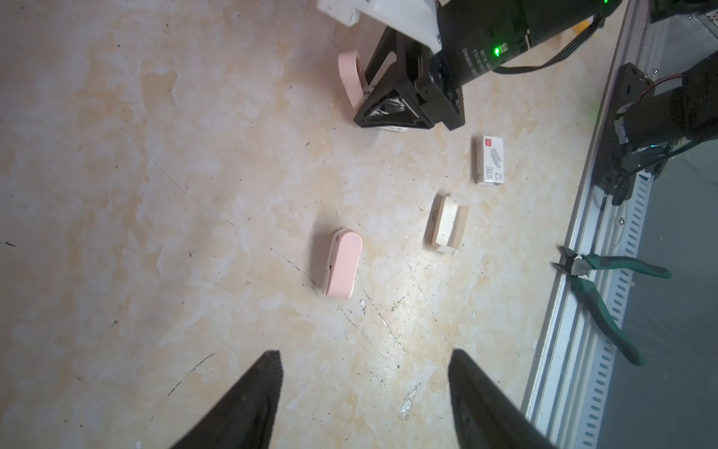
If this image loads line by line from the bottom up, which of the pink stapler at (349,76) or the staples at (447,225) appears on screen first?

The staples.

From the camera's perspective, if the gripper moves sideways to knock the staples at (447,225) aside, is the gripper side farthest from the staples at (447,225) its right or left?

Left.

